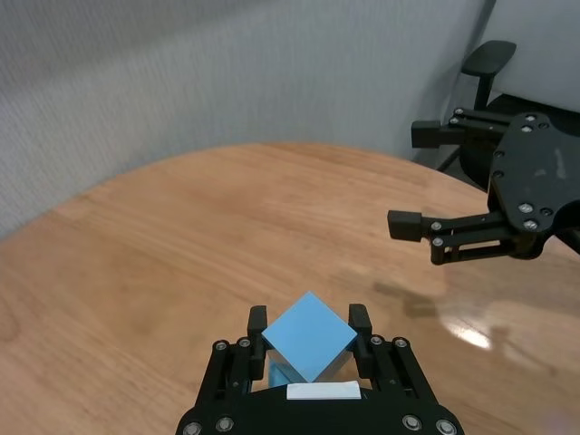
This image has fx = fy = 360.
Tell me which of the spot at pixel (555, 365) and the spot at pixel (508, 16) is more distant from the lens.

spot at pixel (508, 16)

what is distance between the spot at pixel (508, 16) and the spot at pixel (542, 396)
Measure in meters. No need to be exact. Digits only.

1.11

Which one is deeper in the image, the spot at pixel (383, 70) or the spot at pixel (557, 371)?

spot at pixel (383, 70)

